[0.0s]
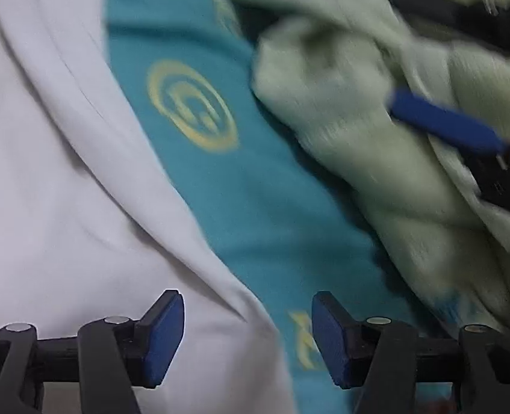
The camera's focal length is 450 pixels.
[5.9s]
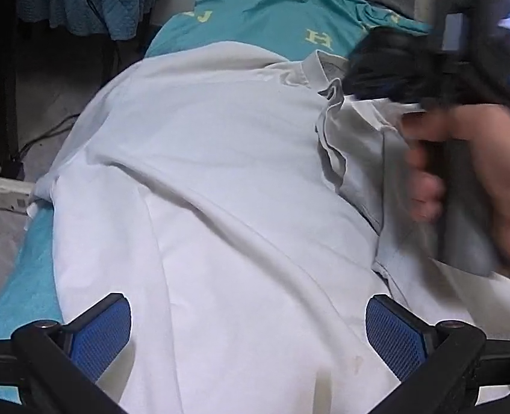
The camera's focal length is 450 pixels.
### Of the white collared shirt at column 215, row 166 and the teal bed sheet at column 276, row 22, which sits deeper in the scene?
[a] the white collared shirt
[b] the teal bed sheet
[b]

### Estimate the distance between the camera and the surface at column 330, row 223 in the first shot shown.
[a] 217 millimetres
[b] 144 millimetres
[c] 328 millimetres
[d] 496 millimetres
[c]

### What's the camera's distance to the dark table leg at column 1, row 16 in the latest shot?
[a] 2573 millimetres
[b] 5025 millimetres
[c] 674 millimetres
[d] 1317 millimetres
[c]

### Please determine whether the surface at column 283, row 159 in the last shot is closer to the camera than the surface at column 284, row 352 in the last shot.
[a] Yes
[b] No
[b]

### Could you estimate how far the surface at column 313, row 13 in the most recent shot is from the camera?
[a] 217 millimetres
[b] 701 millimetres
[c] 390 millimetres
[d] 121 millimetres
[b]

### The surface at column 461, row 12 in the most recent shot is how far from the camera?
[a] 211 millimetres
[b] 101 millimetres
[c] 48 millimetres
[a]

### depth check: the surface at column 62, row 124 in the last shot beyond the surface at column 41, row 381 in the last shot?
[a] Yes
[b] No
[a]

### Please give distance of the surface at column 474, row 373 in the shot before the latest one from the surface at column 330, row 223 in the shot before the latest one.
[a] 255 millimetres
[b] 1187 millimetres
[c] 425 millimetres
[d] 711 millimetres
[a]

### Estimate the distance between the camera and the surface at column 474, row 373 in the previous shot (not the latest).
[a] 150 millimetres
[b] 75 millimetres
[b]

